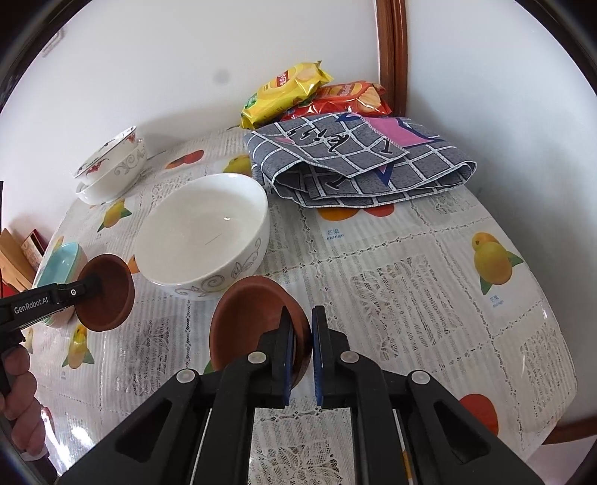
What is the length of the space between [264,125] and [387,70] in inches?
13.59

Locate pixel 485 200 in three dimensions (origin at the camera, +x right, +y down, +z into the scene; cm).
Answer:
(34.9, -10.4, 33.1)

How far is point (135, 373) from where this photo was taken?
0.148 meters

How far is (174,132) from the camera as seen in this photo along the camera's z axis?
0.435m

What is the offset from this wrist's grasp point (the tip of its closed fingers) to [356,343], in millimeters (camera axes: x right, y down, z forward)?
(38, 28, 26)

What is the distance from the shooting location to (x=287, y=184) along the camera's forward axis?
21.9cm

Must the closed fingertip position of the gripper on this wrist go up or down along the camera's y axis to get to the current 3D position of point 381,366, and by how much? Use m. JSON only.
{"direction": "down", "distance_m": 0.041}

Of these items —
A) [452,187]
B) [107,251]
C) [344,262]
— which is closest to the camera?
[344,262]

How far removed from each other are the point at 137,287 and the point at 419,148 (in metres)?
0.378

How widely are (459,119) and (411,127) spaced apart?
0.176 metres

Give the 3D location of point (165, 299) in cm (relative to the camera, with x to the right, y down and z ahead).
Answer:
(-13.7, 4.4, 19.7)

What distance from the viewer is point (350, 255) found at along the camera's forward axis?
0.666 ft

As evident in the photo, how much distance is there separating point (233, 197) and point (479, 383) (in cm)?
26.7

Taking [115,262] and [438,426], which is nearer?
[438,426]

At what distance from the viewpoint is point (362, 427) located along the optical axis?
1.70 inches

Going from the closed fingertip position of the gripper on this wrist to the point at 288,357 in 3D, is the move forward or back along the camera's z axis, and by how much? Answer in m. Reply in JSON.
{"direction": "back", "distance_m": 0.051}

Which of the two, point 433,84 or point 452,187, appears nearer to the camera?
point 452,187

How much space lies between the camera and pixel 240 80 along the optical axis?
0.393m

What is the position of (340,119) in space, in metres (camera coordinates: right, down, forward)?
(0.052, -0.190, 0.282)

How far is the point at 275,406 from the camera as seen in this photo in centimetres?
6.3

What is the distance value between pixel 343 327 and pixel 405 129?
0.910 ft

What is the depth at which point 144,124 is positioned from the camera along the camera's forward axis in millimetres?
390

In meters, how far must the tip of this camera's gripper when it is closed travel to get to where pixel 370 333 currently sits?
0.060

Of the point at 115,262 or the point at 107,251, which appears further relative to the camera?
the point at 107,251

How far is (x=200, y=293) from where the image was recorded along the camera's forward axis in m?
0.146

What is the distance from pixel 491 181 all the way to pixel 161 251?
1.657ft

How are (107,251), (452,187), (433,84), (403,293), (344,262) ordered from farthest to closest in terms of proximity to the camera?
(433,84)
(107,251)
(452,187)
(344,262)
(403,293)
